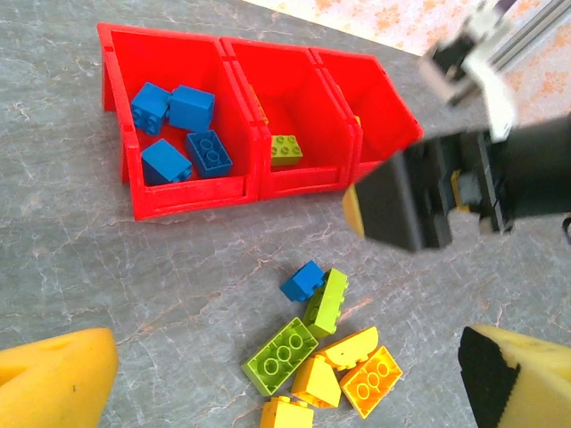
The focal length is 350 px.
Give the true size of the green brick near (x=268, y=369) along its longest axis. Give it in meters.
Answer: 0.066 m
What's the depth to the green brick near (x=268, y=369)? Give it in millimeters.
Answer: 297 mm
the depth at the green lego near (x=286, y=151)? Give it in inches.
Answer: 16.4 in
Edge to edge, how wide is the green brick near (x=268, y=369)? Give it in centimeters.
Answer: 3.3 cm
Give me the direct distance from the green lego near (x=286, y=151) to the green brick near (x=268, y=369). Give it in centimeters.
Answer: 24.0 cm
